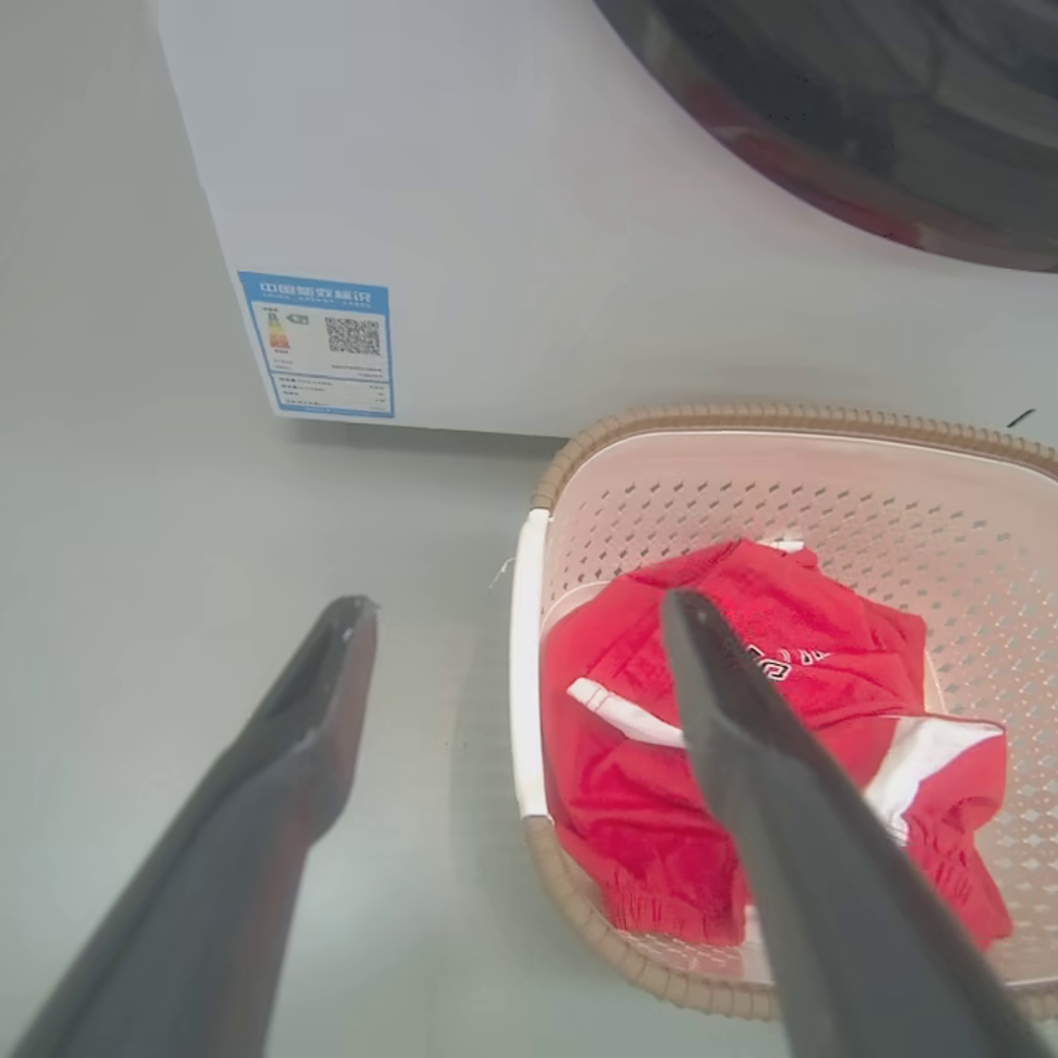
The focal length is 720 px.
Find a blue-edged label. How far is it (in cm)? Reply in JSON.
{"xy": [321, 321], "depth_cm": 35.6}
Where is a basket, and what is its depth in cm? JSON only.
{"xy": [967, 526], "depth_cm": 38.5}
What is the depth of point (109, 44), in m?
0.610
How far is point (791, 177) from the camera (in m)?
0.238
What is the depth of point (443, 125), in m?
0.256
